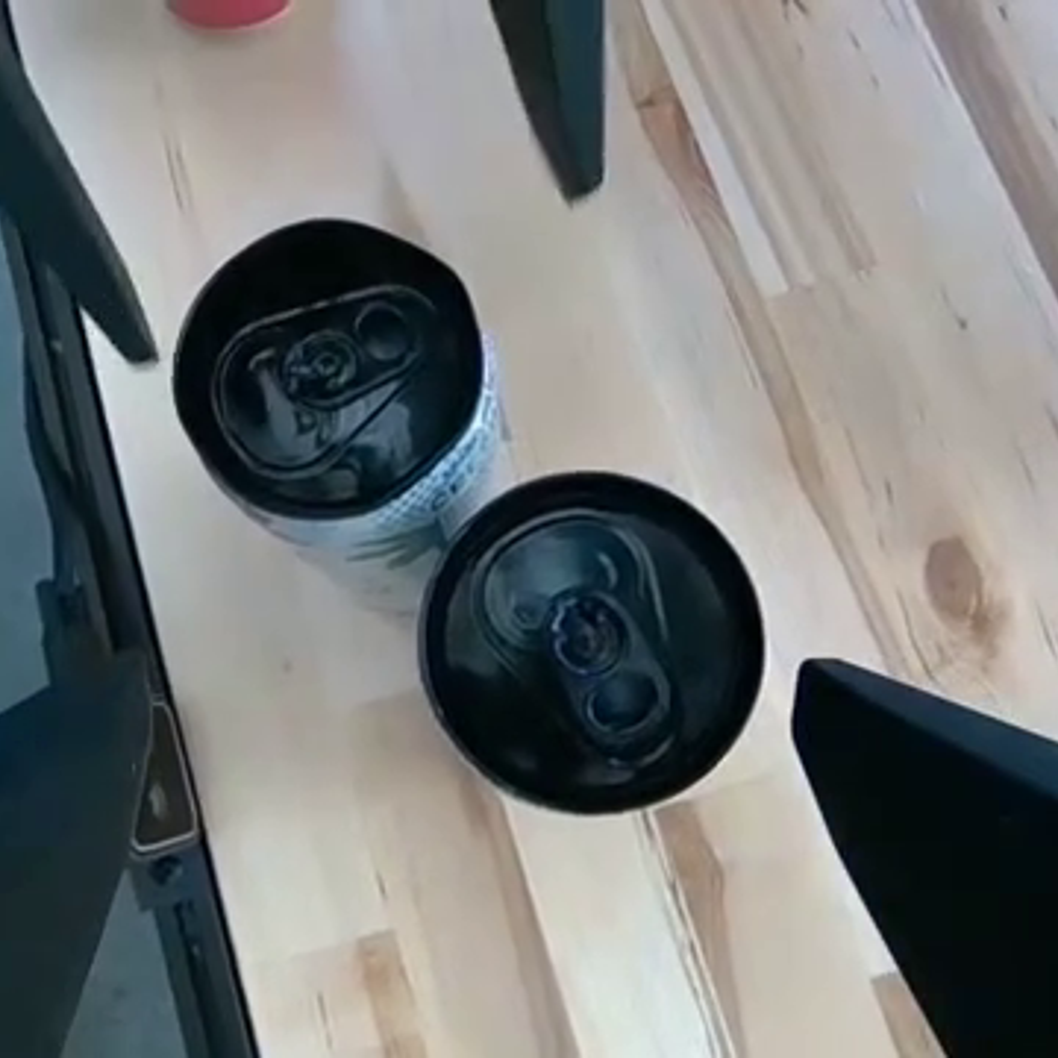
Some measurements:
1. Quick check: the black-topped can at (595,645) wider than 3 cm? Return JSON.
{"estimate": true}
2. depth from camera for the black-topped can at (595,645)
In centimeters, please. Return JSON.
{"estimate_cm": 15.1}
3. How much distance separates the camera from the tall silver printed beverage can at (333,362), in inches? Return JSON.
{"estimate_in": 6.5}
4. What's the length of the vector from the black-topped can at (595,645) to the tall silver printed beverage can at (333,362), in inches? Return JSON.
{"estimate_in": 2.5}
